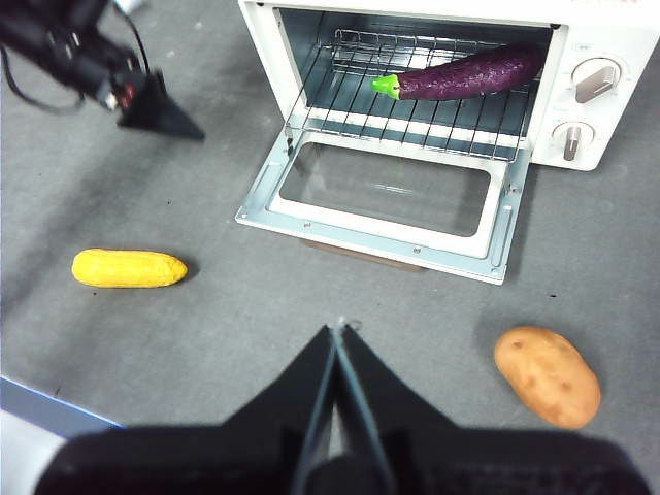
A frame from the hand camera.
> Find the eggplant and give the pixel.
(465,72)
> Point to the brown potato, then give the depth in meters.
(548,376), 0.379 m
